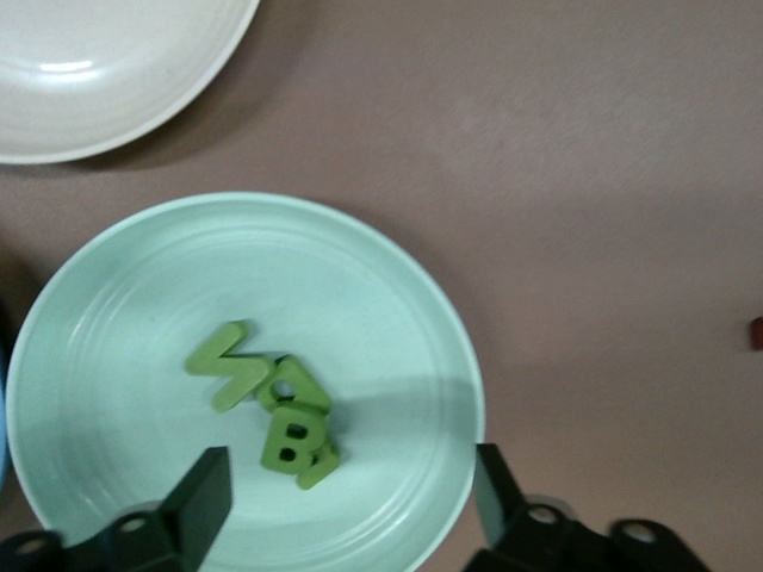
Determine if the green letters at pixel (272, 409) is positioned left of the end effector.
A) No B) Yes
B
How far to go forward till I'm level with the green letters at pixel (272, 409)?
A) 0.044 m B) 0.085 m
A
